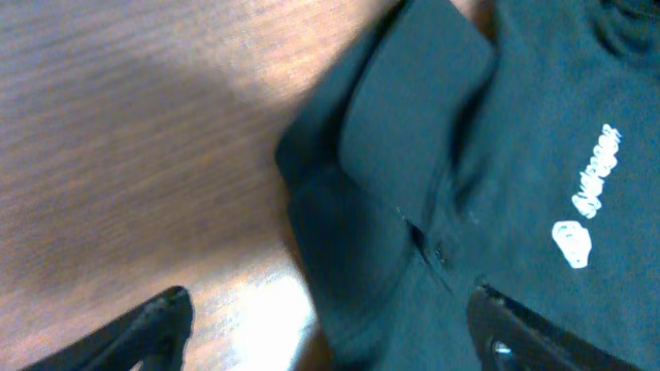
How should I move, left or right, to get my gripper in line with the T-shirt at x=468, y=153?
right

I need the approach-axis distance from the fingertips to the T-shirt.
Roughly 8.9 cm.

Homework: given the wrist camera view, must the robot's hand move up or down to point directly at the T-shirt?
Head up to aim at the T-shirt.

